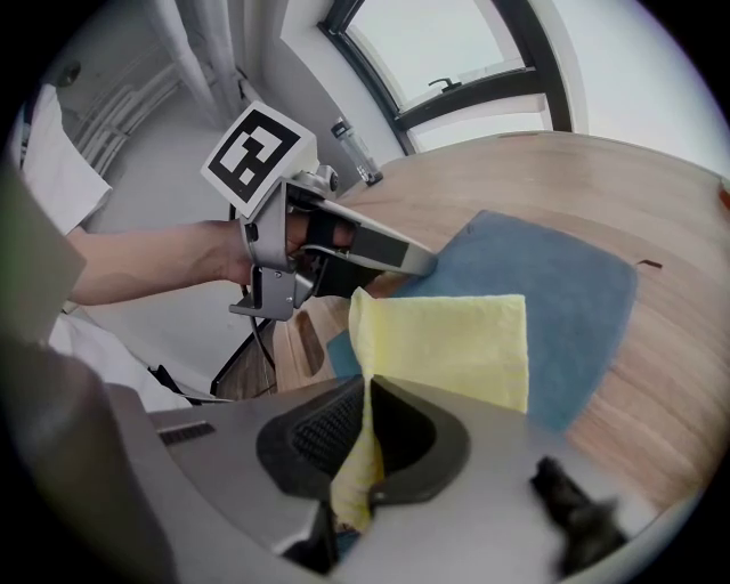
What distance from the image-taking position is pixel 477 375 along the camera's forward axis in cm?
9.8

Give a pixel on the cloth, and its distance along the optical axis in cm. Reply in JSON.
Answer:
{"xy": [451, 343], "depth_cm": 11.1}

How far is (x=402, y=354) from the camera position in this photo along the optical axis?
4.66 inches

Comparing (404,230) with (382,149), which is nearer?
(404,230)

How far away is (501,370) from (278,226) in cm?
16.8

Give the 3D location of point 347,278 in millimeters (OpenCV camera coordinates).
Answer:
(-21, -13, 172)

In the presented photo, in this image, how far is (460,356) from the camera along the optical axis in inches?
4.21

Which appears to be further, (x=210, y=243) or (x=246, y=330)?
(x=246, y=330)

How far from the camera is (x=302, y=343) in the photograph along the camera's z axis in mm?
206

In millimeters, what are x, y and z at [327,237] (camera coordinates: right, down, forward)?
(-28, -37, 115)

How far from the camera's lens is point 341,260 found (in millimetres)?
160

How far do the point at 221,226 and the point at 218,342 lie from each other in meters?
2.82

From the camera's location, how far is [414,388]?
0.09 metres

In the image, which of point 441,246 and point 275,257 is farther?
point 441,246

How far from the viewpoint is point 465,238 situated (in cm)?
14.3

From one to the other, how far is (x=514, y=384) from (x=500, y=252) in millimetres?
97

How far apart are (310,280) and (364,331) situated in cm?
6.0

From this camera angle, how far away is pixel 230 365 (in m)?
2.12
